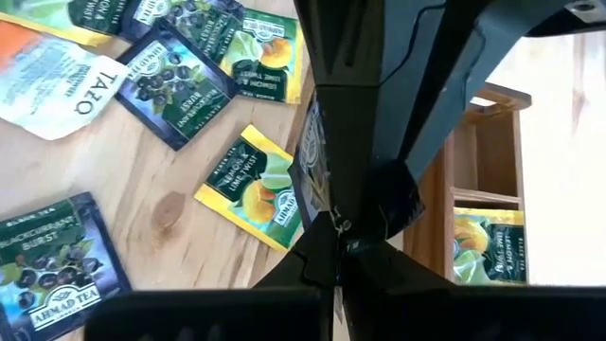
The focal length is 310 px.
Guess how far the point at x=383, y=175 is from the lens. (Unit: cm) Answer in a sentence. From the lens, the point at x=383, y=175 is about 7.2 centimetres away.
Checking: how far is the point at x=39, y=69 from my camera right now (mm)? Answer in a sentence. The point at x=39, y=69 is at a depth of 190 millimetres.
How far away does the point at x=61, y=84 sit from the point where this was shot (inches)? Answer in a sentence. The point at x=61, y=84 lies at roughly 7.5 inches from the camera.
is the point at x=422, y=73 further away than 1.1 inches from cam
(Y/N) Y
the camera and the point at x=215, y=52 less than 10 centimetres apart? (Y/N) N
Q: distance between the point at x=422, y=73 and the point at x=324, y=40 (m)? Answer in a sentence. The point at x=422, y=73 and the point at x=324, y=40 sit about 0.026 metres from each other.
